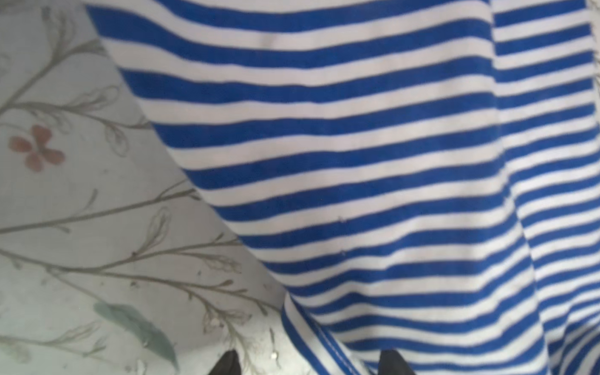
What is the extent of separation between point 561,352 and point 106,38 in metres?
0.215

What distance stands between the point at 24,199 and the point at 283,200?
7.5 cm

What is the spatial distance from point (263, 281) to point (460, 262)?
6.9cm

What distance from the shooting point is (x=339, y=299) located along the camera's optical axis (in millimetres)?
92

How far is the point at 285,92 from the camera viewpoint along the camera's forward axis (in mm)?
89

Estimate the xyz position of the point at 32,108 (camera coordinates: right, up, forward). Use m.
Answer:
(-0.075, 0.021, 0.086)

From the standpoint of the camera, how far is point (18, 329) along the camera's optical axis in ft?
0.296

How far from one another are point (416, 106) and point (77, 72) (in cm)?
10.2

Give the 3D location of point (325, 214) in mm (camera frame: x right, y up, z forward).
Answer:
(8, -8, 88)

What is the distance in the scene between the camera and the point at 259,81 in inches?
3.44

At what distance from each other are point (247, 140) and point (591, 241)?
153 millimetres

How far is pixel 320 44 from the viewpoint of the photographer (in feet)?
0.291

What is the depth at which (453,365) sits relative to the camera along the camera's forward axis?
0.095 metres

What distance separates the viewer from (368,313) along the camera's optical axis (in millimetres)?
91

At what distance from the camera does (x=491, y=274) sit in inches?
3.58

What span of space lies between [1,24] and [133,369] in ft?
0.340

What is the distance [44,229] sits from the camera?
90 millimetres

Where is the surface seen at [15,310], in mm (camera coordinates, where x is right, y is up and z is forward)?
(-86, -35, 90)
